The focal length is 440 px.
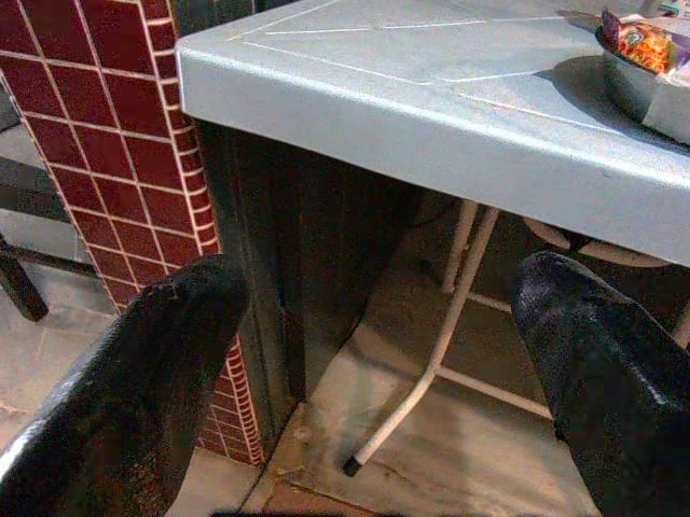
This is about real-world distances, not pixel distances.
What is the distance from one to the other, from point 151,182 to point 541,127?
0.984 ft

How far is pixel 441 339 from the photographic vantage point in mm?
769

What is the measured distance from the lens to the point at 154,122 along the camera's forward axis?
327 mm

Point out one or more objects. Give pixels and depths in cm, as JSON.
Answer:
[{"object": "white folding leg", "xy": [405, 407], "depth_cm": 78.9}]

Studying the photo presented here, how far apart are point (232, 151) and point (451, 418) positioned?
2.267 ft

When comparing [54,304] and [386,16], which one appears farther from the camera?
[54,304]

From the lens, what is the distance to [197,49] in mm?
270

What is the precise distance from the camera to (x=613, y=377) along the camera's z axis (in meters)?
0.06

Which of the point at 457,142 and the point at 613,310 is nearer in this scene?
the point at 613,310

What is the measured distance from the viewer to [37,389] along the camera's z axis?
2.709 feet

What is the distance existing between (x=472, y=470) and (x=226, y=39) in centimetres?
79.8

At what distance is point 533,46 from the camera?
0.33 metres

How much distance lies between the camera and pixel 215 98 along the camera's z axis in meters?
0.28

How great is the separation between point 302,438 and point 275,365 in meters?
0.21

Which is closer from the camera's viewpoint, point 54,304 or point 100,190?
point 100,190

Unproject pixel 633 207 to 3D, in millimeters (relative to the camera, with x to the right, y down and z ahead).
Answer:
(138, -24, 210)

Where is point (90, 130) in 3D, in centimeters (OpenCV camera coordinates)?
(-20.6, -10.1, 35.1)

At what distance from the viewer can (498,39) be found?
34.3 cm
